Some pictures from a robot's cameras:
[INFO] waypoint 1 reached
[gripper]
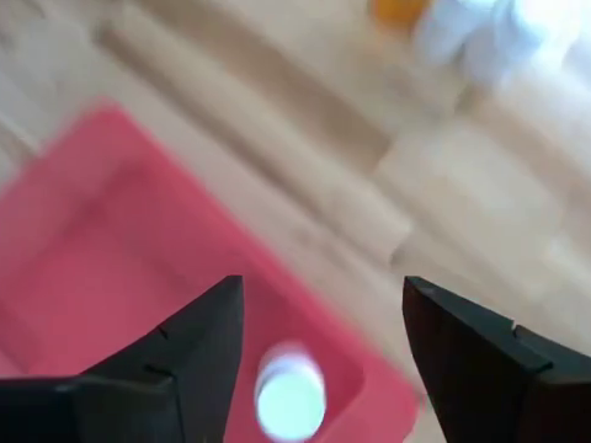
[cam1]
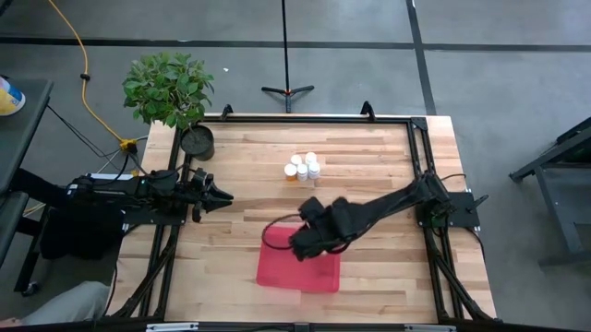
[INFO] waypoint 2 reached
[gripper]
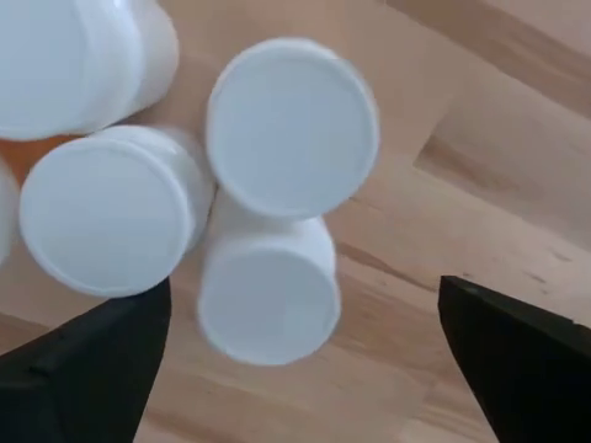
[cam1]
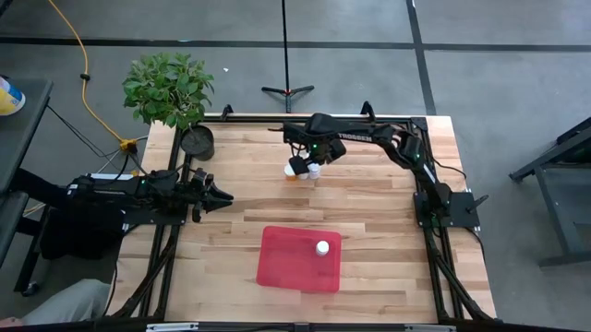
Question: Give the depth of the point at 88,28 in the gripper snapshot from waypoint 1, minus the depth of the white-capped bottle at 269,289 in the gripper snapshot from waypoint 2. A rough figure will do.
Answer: 210 millimeters

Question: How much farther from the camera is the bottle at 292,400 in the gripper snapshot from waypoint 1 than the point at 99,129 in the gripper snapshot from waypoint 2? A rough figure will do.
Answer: 121 millimeters

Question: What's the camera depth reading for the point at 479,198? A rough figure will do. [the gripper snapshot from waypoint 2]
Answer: 170 millimeters

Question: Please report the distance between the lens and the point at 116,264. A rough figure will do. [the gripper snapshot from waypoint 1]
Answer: 283 millimeters

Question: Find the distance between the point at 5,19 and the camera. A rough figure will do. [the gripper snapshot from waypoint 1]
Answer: 302 millimeters

